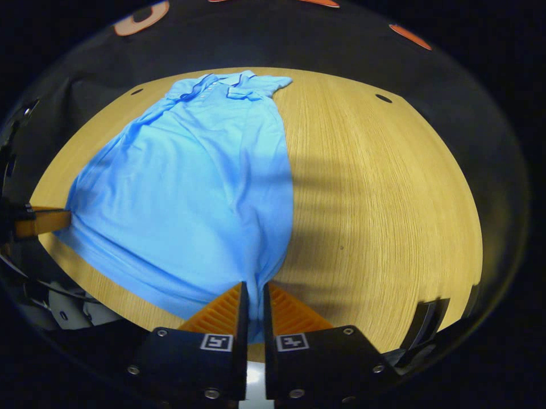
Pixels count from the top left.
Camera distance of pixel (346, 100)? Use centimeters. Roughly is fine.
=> 31
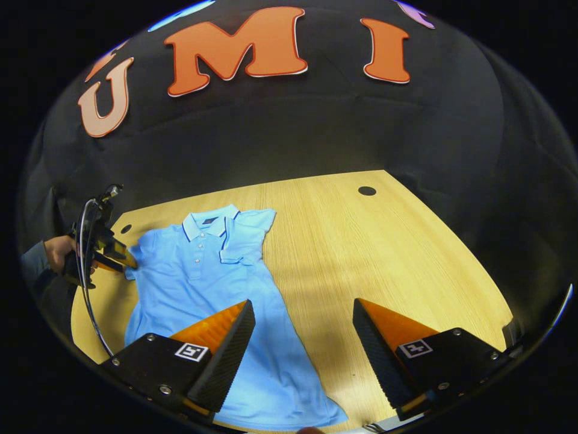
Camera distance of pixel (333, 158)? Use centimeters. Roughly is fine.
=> 56
